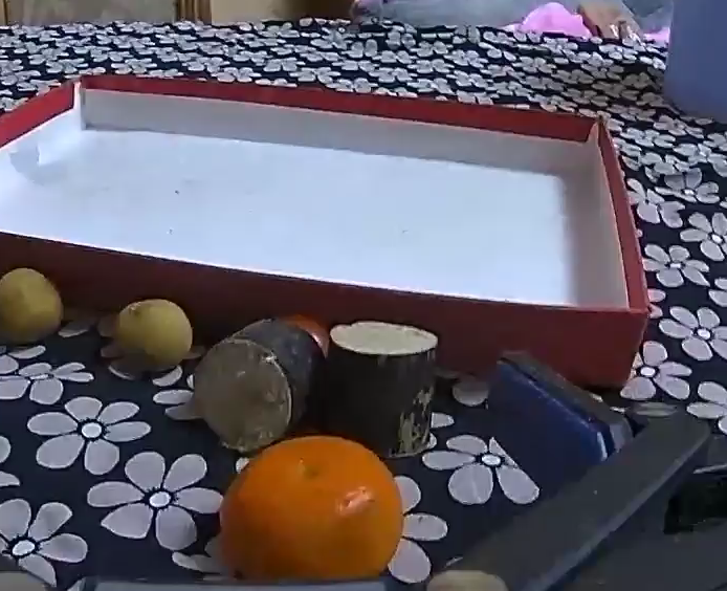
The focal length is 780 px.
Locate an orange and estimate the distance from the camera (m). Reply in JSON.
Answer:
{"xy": [311, 508], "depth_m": 0.186}

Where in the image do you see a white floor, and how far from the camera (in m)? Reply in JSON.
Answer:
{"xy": [263, 201], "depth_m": 0.404}

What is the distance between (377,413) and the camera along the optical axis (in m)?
0.243

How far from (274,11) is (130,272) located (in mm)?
1164

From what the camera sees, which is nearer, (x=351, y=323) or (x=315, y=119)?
(x=351, y=323)

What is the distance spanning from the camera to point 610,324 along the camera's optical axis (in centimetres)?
26.7

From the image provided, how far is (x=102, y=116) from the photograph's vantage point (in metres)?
0.461

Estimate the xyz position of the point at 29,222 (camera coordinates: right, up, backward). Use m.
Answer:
(-0.167, 0.034, -0.367)

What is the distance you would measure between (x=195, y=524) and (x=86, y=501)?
33mm

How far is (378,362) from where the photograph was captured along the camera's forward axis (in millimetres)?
241

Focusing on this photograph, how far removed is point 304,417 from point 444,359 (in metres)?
0.061

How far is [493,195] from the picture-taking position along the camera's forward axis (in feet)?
1.400

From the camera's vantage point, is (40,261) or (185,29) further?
(185,29)

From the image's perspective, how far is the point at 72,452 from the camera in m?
0.230

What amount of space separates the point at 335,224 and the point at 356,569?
223 mm

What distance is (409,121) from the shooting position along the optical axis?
0.442 metres

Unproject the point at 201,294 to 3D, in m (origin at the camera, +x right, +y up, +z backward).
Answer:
(-0.059, 0.000, -0.284)

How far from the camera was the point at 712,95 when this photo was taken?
543 millimetres
